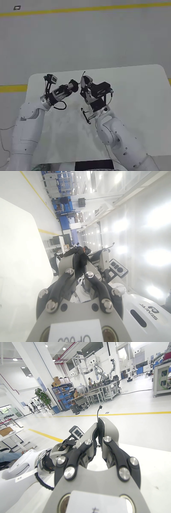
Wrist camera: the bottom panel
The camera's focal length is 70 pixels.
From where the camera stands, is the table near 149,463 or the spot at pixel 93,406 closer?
Looks like the table near 149,463.

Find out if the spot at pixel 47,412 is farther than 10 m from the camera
nope

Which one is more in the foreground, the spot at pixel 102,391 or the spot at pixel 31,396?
The spot at pixel 102,391 sits closer.

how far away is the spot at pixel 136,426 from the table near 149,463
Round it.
I get 1.4 m.

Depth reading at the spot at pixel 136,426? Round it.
I'd say 1.4 m.

